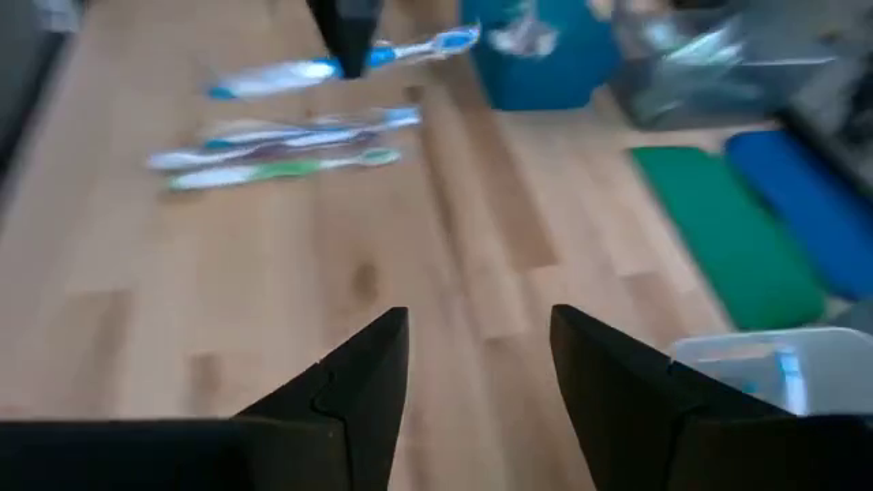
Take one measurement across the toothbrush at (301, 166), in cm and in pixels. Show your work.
True size ≈ 18.9 cm
Edge pixels: (169, 183), (400, 154)
Size in the image = √((400 - 169)² + (183 - 154)²) = 233 px
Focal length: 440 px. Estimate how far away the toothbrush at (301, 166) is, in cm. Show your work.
Depth = focal length × true size / size in the image = 440 × 18.9 / 233 = 35.7 cm
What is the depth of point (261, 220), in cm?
34.0
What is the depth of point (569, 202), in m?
0.387
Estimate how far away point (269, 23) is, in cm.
49.1
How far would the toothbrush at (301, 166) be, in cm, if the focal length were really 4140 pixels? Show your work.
Depth = focal length × true size / size in the image = 4140 × 18.9 / 233 = 335.8 cm
